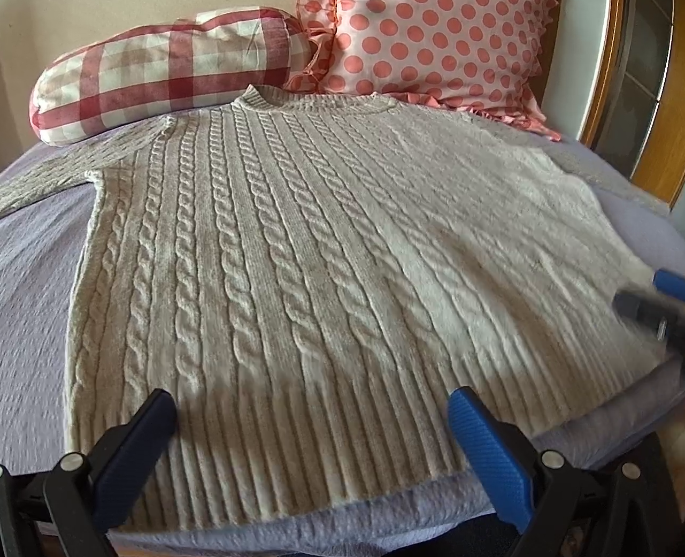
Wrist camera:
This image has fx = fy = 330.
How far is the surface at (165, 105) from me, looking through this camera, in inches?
14.2 in

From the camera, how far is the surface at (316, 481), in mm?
94 mm

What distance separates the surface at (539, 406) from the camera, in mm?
115 mm

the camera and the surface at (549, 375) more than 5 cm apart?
yes

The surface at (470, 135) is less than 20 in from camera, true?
yes

